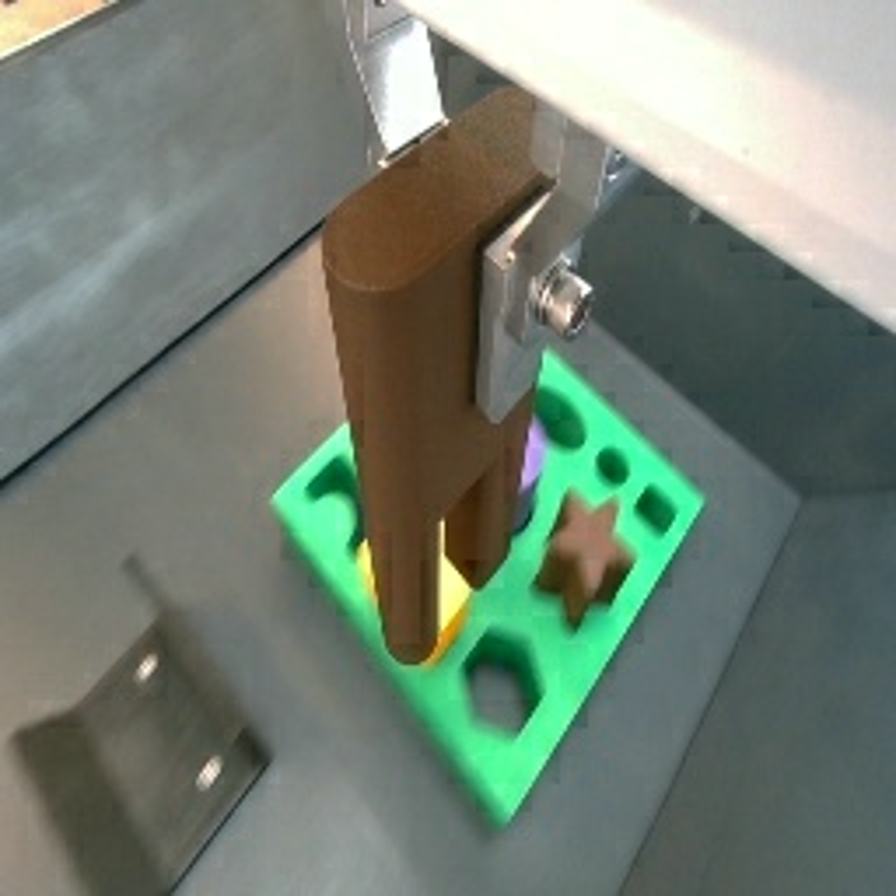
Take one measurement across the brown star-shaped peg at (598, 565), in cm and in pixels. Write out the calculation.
True size ~ 5.0 cm
Edge pixels: (550, 548), (626, 575)
Size in pixels = sqrt((626 - 550)**2 + (575 - 548)**2) = 81 px
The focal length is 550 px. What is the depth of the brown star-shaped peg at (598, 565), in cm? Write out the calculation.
Distance from the camera = focal length * true size / size in pixels = 550 * 5.0 / 81 = 34.0 cm
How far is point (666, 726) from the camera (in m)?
0.390
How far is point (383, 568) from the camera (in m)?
0.176
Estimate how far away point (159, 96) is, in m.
0.502
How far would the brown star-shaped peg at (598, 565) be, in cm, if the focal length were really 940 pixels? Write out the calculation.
Distance from the camera = focal length * true size / size in pixels = 940 * 5.0 / 81 = 58.0 cm
